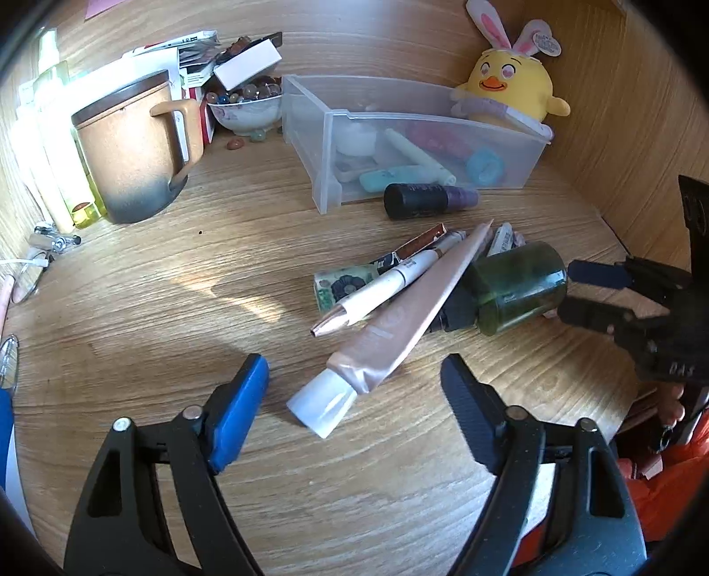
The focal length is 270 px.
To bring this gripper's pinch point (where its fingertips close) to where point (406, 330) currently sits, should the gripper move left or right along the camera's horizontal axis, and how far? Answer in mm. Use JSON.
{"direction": "right", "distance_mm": 21}

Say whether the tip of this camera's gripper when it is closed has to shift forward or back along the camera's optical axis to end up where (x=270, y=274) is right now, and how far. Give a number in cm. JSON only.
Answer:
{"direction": "forward", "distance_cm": 2.4}

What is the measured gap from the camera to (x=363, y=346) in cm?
10.9

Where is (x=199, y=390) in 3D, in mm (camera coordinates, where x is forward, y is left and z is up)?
(109, 74, -50)

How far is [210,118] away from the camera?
0.772 feet

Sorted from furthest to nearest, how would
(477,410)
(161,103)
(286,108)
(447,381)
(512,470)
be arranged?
(286,108), (161,103), (447,381), (477,410), (512,470)

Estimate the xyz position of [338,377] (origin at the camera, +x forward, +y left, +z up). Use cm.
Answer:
(10.2, 0.6, -3.5)

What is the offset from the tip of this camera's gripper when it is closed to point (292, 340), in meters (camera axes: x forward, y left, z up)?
(0.001, 0.031, 0.008)

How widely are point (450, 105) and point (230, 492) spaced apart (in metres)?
0.451

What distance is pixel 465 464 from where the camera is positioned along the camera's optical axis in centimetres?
9.9

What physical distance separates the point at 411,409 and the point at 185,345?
11.9 centimetres

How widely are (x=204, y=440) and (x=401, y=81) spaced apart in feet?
1.203

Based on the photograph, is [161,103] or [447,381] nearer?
[447,381]

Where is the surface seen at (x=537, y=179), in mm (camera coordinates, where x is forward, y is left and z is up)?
(304, -262, 154)

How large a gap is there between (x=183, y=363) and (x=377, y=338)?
9.9 cm

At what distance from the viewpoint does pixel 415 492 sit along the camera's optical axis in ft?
0.298

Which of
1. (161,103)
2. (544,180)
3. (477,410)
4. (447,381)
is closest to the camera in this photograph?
(477,410)

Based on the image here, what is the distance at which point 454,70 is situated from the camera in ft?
1.114

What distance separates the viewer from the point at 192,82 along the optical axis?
175 millimetres

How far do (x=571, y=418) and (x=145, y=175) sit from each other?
333mm

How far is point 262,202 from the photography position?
196 mm

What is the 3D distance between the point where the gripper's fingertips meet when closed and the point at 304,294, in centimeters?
4.5

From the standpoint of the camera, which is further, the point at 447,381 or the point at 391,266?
the point at 391,266

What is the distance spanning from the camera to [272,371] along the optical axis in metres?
0.120

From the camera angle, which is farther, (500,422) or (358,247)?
(358,247)

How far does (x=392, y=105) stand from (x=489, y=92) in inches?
6.38

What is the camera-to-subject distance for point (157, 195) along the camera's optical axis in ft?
0.543
